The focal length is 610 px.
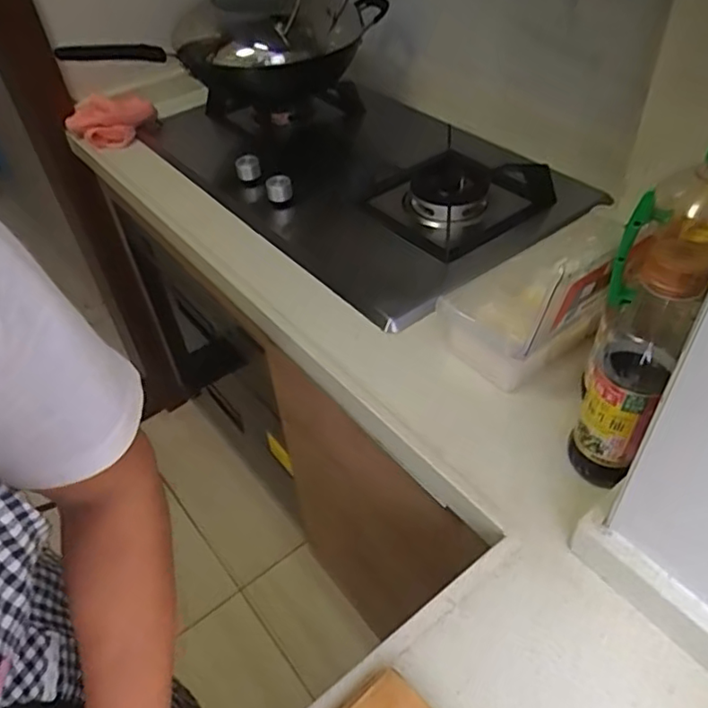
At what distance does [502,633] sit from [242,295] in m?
0.505

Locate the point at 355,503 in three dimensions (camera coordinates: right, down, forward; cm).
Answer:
(0.2, 21.8, 88.7)

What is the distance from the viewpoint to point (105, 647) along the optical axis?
0.383 metres

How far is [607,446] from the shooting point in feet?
1.696

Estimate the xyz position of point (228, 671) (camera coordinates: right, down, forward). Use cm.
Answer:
(-26.6, 67.7, 129.2)

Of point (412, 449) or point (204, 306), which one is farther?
point (204, 306)

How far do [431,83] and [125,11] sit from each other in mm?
582

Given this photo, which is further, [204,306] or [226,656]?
[226,656]

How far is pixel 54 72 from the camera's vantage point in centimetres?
108.2

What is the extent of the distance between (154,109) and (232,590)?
3.391 feet

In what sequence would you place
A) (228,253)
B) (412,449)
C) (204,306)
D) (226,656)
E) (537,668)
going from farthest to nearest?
(226,656) > (204,306) > (228,253) > (412,449) > (537,668)

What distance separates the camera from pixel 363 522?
0.904 meters

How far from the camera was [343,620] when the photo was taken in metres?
1.301

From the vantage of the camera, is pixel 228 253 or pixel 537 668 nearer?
pixel 537 668

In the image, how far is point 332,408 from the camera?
761 millimetres

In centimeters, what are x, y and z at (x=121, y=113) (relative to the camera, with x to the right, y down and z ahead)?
(-42.8, -44.3, 111.5)

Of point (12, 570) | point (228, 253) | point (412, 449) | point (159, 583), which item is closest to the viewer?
point (12, 570)

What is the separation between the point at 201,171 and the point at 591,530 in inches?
32.98

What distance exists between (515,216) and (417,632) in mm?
628

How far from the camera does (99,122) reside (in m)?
1.100

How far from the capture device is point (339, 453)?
83.3cm

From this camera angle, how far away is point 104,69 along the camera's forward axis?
1071 mm

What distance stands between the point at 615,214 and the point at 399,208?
30.5cm
